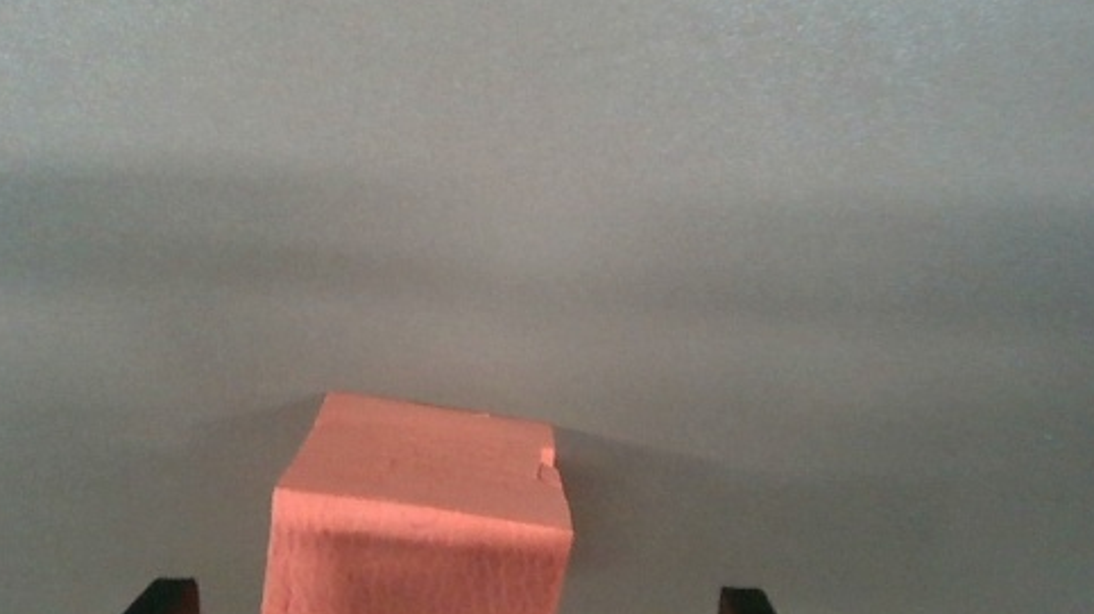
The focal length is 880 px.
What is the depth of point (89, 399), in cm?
22.4
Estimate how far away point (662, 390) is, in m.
0.225
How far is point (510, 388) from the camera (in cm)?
22.5
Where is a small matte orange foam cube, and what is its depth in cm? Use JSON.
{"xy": [420, 519], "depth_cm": 16.4}
